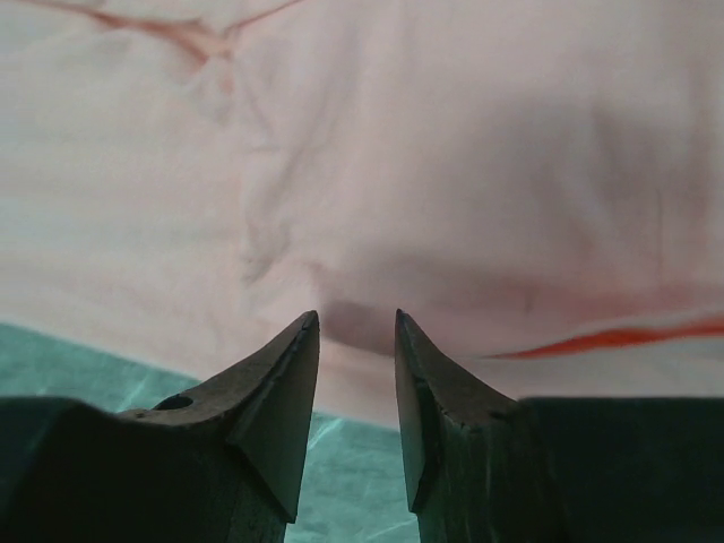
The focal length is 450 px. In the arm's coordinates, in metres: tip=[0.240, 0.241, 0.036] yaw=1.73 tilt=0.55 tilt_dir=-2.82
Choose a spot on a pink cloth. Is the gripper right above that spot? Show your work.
Pink cloth: pixel (499, 170)
Where the gripper would land: (364, 295)
Offset right in the picture ≈ 0.047 m
Offset up in the picture ≈ 0.048 m
Picture right, in the arm's axes = (cos(yaw), sin(yaw)) = (cos(1.73), sin(1.73)) = (-0.159, 0.987)
Picture up, in the arm's axes = (-sin(yaw), cos(yaw)) = (-0.987, -0.159)
Move = offset right · picture right + offset up · picture up = 0.047 · (-0.159, 0.987) + 0.048 · (-0.987, -0.159) = (-0.055, 0.039) m
Goal = tip + move = (0.240, 0.241) + (-0.055, 0.039) = (0.185, 0.280) m
Length of the move = √((-0.055)² + 0.039²) = 0.067 m
Lined up (within 0.02 m)? 0.067 ≥ 0.02, so no
